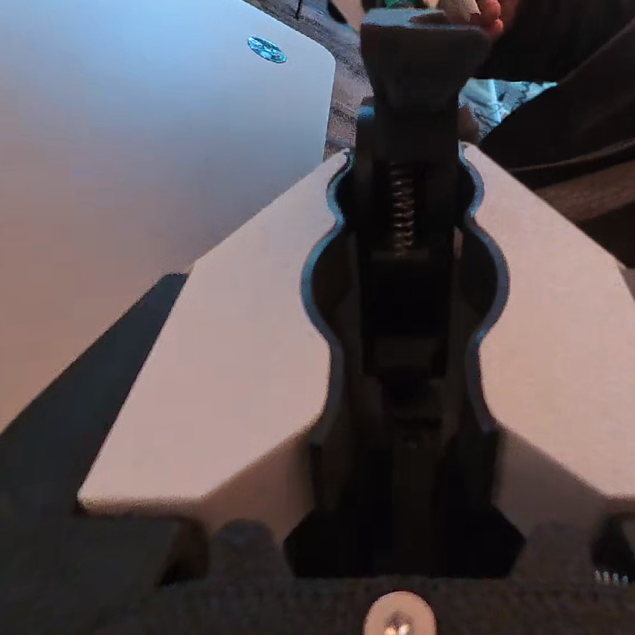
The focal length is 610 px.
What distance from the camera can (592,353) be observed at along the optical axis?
7.8 cm

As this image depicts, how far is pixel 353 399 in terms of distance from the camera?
0.15m

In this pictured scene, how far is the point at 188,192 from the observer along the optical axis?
1.114 feet

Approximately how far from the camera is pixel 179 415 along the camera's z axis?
7.8 cm

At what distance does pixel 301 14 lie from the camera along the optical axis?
2.46 m

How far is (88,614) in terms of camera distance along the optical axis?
6.4cm

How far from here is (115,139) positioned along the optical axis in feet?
1.12

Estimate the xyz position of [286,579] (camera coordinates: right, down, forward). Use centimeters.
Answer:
(-0.2, 2.3, 6.2)

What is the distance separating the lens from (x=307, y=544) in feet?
0.79

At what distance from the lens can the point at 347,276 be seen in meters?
0.11
